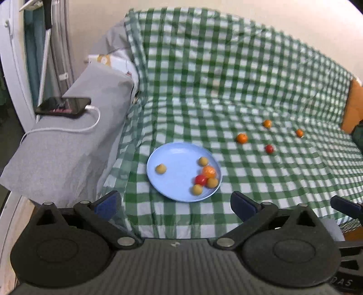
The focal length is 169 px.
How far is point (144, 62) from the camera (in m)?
0.626
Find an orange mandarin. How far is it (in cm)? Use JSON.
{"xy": [208, 171], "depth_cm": 42.9}
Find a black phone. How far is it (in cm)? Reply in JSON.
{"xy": [64, 106], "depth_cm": 33.6}
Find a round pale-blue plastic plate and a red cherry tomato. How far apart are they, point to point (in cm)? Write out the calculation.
Round pale-blue plastic plate: at (177, 159), depth ≈ 48.5 cm
Red cherry tomato: at (200, 179), depth ≈ 41.7 cm
Offset across the image ≈ 7.8 cm
Depth offset = 48.5 - 41.7 = 6.8 cm
Straight-line distance = √(offset across the image² + depth offset²) = √(7.8² + 6.8²) = 10.3 cm
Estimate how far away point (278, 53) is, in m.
0.627
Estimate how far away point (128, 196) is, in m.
0.384
